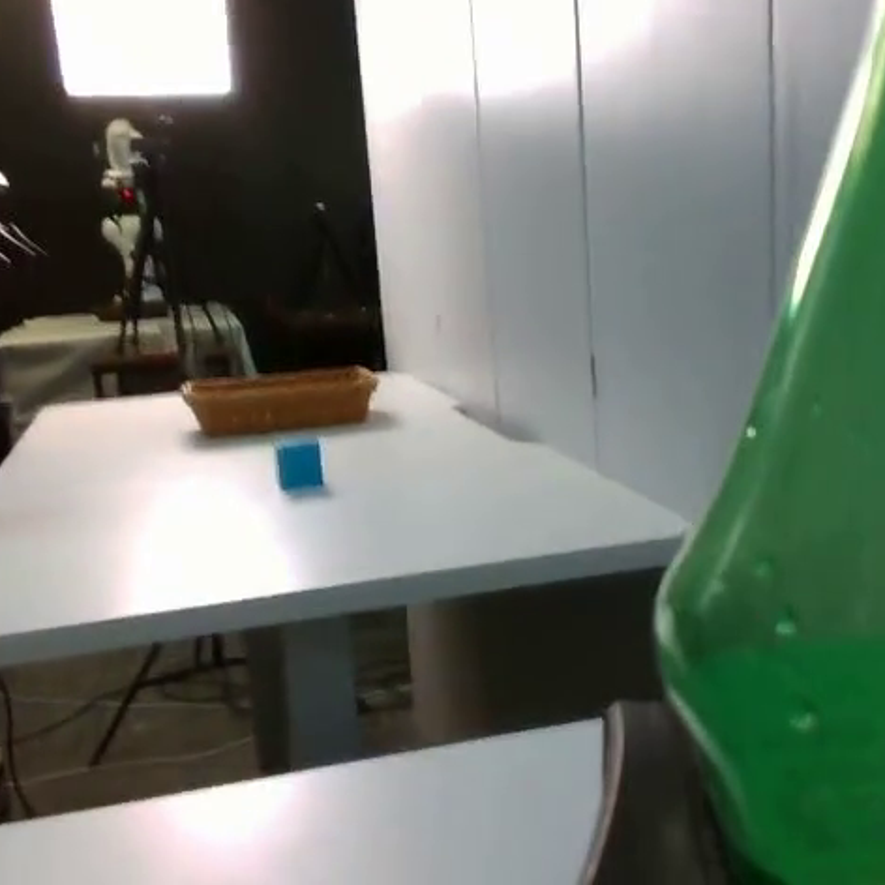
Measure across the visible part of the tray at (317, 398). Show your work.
Physical size ≈ 27.8 cm
Edges: (191, 409), (372, 394)
Apparent size = √((372 − 191)² + (409 − 394)²) = 182 px
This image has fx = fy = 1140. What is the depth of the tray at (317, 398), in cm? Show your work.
Depth = focal length × physical size / apparent size = 1140 × 27.8 / 182 = 174.1 cm
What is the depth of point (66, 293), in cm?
497.3
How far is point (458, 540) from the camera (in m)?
1.078
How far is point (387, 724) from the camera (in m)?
2.135
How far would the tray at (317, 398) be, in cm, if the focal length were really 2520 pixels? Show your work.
Depth = focal length × physical size / apparent size = 2520 × 27.8 / 182 = 384.9 cm
